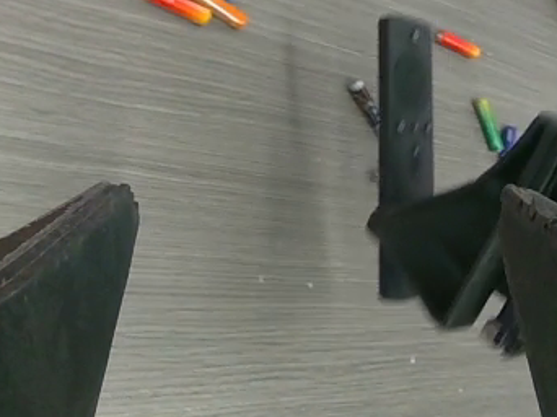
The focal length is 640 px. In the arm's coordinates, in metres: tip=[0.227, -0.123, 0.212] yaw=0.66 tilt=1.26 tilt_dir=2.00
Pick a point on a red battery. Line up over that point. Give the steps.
Red battery: at (171, 0)
Spot straight below the gripper: (67, 267)
Error right in the image ~ 0.035 m
Error up in the image ~ 0.146 m
Image right, in the arm's axes = (cos(yaw), sin(yaw)) = (cos(0.66), sin(0.66)) = (0.790, 0.613)
Image up, in the arm's axes = (-sin(yaw), cos(yaw)) = (-0.613, 0.790)
Move = error right * image right + error up * image up = 0.035 * (0.790, 0.613) + 0.146 * (-0.613, 0.790) = (-0.062, 0.137) m
Goal = tip + move = (0.227, -0.123) + (-0.062, 0.137) = (0.165, 0.014) m
Distance to move = sqrt((-0.062)**2 + 0.137**2) = 0.150 m
Already lined up (within 0.02 m)? 0.150 >= 0.02, so no
